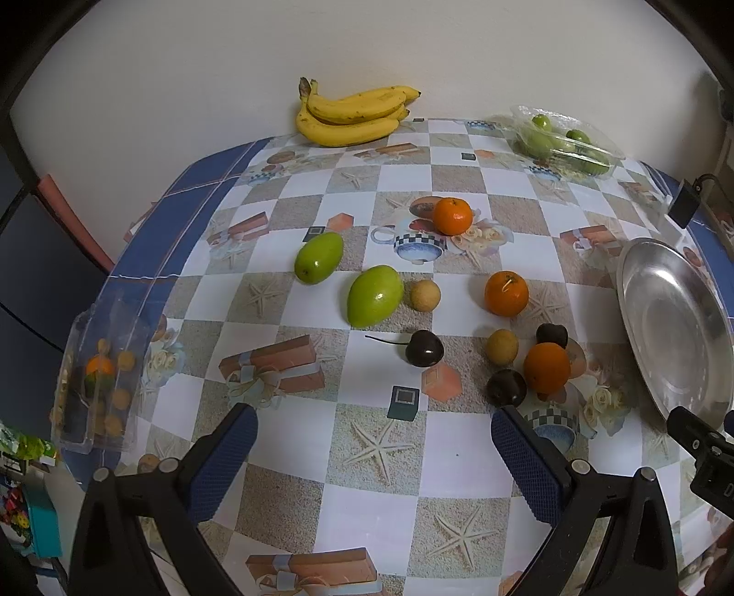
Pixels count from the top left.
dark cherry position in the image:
(425, 349)
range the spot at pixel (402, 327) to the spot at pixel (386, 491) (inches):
4.9
